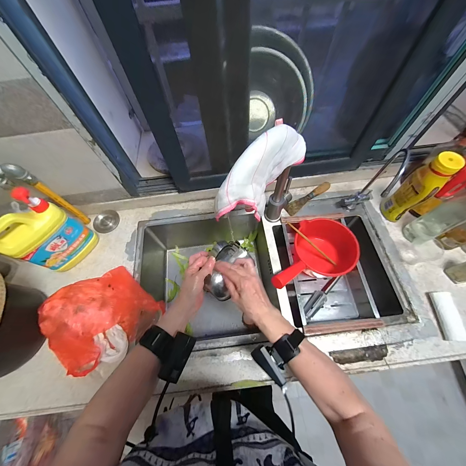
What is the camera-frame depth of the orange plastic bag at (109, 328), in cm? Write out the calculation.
Edge pixels: (131, 275), (57, 359)
True span across the line of sight ≈ 28.9 cm
Span in the image = sqrt((131 - 57)^2 + (359 - 275)^2) = 112 px
Focal length ≈ 210 px
Depth = focal length * true span / span in the image = 210 * 28.9 / 112 = 54.2 cm
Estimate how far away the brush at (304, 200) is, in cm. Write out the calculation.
Edge pixels: (287, 213), (328, 182)
True span across the line of sight ≈ 17.5 cm
Span in the image = sqrt((328 - 287)^2 + (213 - 182)^2) = 51 px
Depth = focal length * true span / span in the image = 210 * 17.5 / 51 = 72.1 cm
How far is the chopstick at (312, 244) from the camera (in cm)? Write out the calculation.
Edge pixels: (288, 222), (335, 265)
True span across the line of sight ≈ 19.5 cm
Span in the image = sqrt((335 - 288)^2 + (265 - 222)^2) = 64 px
Depth = focal length * true span / span in the image = 210 * 19.5 / 64 = 64.0 cm
